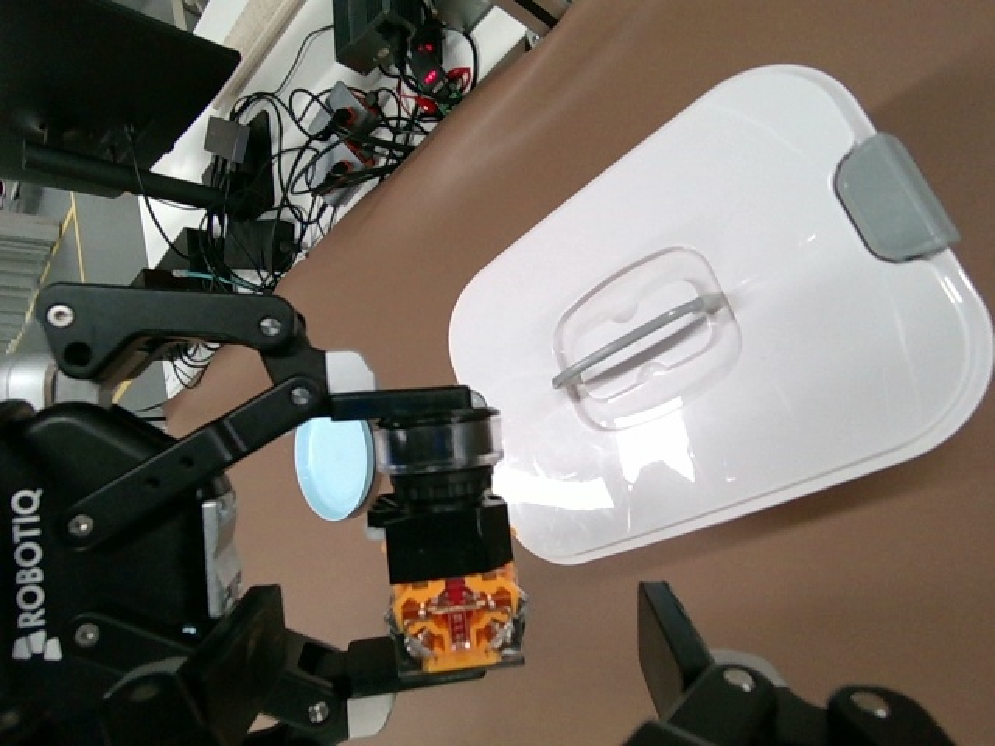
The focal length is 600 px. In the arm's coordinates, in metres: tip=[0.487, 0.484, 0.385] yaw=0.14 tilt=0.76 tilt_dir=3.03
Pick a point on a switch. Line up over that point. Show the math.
Switch: pixel (451, 544)
Where the gripper would land: (758, 494)
Error right in the picture: about -0.016 m
Error up in the picture: about 0.009 m (measured parallel to the ground, though from here the point appears below the landing spot)
Picture right, in the arm's axes = (cos(yaw), sin(yaw)) = (cos(0.14), sin(0.14)) = (0.990, 0.140)
Picture up, in the arm's axes = (-sin(yaw), cos(yaw)) = (-0.140, 0.990)
Move = error right * picture right + error up * picture up = -0.016 * (0.990, 0.140) + 0.009 * (-0.140, 0.990) = (-0.017, 0.007) m
Target = tip + move = (0.487, 0.484) + (-0.017, 0.007) = (0.470, 0.491) m
Distance to move = sqrt((-0.017)^2 + 0.007^2) = 0.018 m
Lined up to begin with (within 0.02 m)? 0.018 < 0.02, so yes
